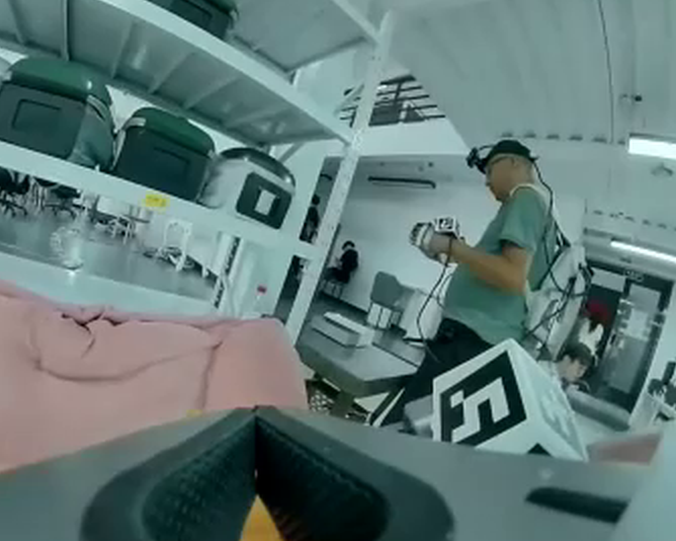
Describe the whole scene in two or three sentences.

A tilted view shows a bright indoor workspace with white shelving holding bins on the left and pink fabric below it. On the right, a man in a green shirt and a dark cap stands wearing a backpack with cables and holding a device. Part of a dark gripper fills the bottom edge, with a cube bearing a black-and-white marker just beyond it.

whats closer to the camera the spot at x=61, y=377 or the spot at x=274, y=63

Between the spot at x=274, y=63 and the spot at x=61, y=377, the nearer to the camera turns out to be the spot at x=61, y=377.

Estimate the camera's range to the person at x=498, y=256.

The camera's distance to the person at x=498, y=256 comes out to 105.0 centimetres.

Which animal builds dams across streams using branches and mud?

The beaver builds dams across streams using branches and mud.

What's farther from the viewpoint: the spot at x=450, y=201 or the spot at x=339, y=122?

Comparing the spot at x=450, y=201 with the spot at x=339, y=122, the object at greater depth is the spot at x=450, y=201.

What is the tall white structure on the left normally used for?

Storing items on shelves

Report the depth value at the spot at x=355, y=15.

The distance between the lens and the spot at x=355, y=15 is 87.9 centimetres.

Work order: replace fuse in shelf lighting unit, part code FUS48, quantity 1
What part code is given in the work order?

The part code given is FUS48.

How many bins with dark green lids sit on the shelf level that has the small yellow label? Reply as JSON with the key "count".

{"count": 2}

